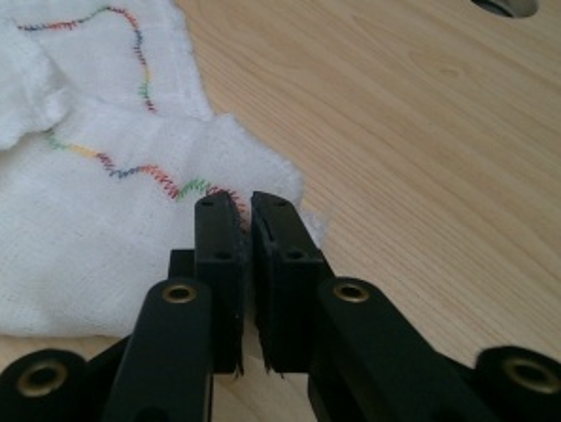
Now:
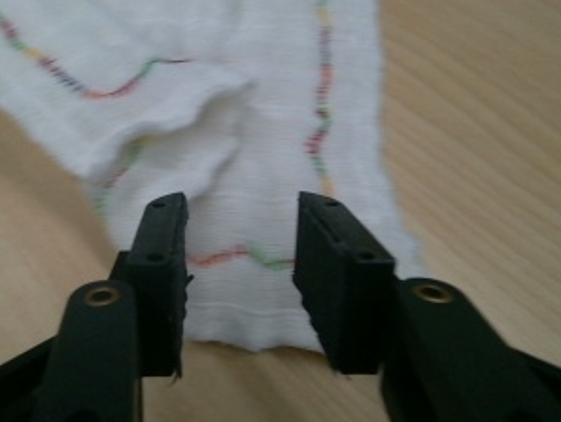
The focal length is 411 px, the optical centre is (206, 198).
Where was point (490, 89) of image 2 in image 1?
hidden
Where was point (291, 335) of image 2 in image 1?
out of view
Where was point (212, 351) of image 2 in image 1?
out of view
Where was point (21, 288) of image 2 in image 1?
out of view
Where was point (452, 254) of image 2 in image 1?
out of view
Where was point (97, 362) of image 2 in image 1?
on the gripper
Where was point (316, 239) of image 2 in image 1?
on the gripper
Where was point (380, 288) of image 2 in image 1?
on the gripper
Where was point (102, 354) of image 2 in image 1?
on the gripper
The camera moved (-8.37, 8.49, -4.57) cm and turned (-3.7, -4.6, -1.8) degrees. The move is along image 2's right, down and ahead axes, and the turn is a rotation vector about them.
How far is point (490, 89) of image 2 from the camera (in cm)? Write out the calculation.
In image 1: hidden, so can't triangulate
Depth by eye: about 19.0 cm
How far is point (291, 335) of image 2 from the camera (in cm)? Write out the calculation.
In image 1: out of view, so can't triangulate
Depth by eye: about 13.7 cm
